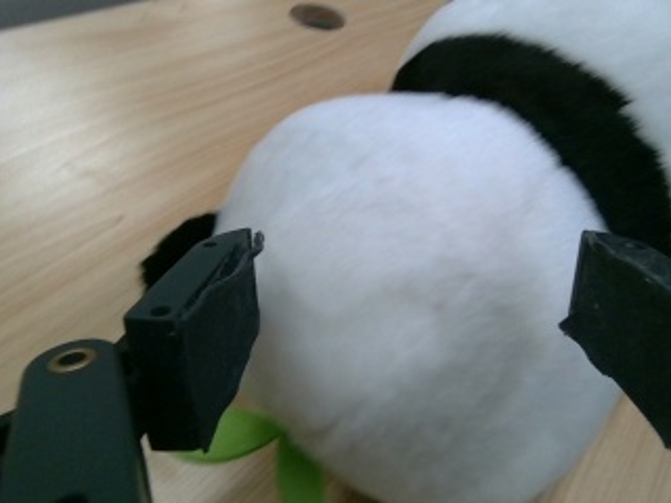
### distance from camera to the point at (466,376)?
12 centimeters

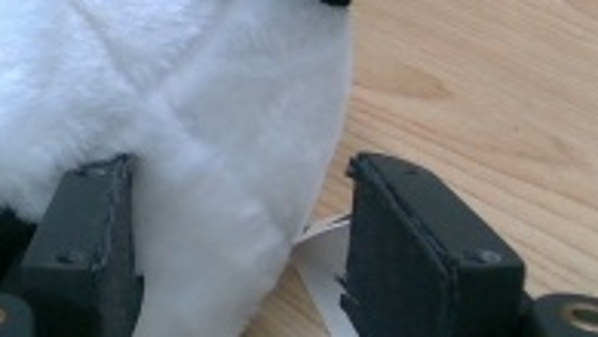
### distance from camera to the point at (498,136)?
18 centimeters

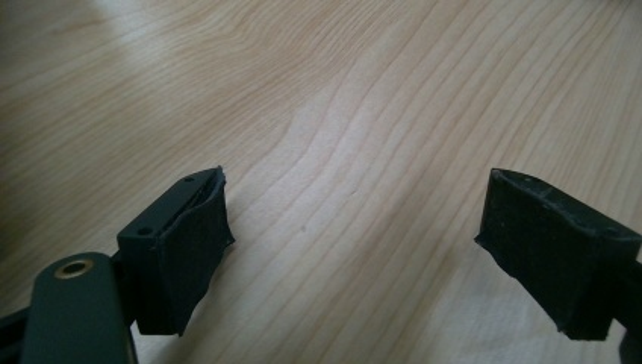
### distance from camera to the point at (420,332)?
10 centimeters

